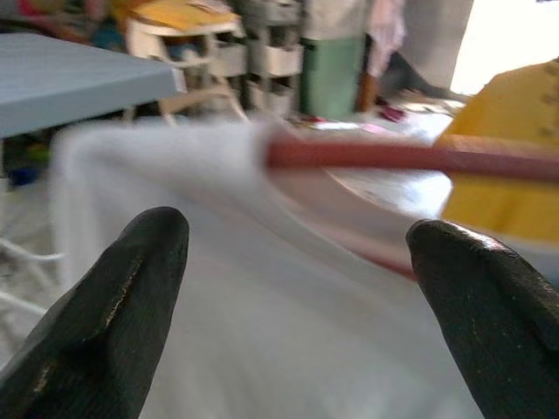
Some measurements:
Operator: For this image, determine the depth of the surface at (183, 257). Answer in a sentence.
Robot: The surface at (183, 257) is at a depth of 3.8 in.
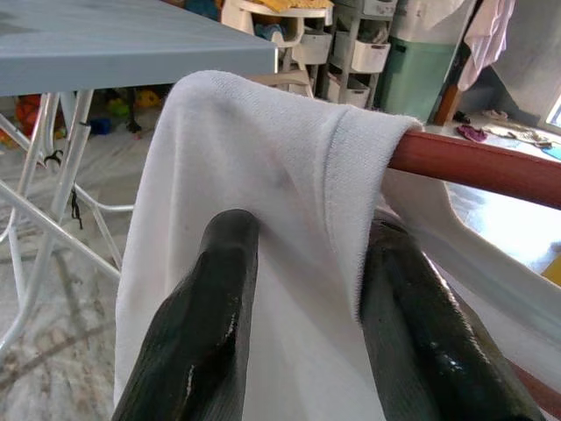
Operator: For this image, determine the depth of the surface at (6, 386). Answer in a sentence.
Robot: The surface at (6, 386) is at a depth of 31.2 in.
